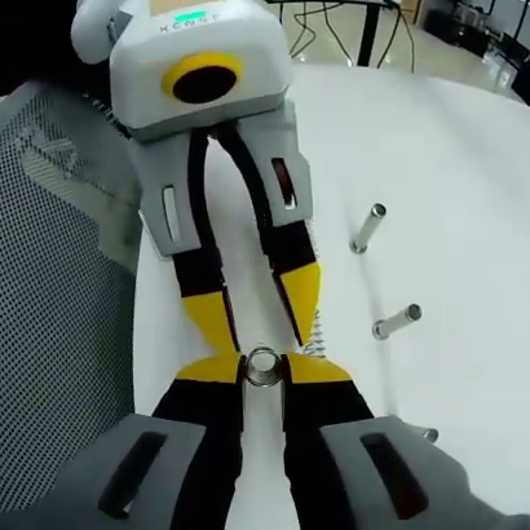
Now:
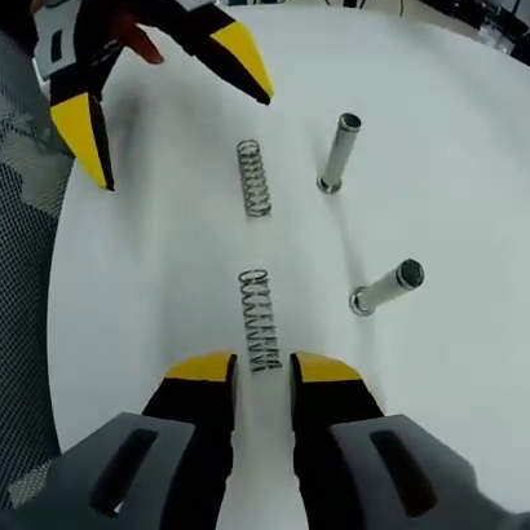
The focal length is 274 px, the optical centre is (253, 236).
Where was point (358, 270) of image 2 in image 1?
[379, 309]
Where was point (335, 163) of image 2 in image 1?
[364, 233]
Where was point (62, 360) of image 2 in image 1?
[147, 378]
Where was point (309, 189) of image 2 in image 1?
[343, 249]
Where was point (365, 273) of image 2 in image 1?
[383, 311]
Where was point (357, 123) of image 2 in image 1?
[383, 211]
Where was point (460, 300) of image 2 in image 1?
[451, 329]
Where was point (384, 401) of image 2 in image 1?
[396, 400]
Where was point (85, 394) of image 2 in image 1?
hidden
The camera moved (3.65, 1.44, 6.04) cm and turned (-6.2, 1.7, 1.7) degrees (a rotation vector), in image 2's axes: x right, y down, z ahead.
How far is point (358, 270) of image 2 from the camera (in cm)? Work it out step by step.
Match in image 1: (379, 309)
Lens distortion: too large to triangulate
Depth ≈ 14.9 cm
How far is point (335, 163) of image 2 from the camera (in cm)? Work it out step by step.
Match in image 1: (364, 233)
Lens distortion: too large to triangulate
Depth ≈ 14.9 cm
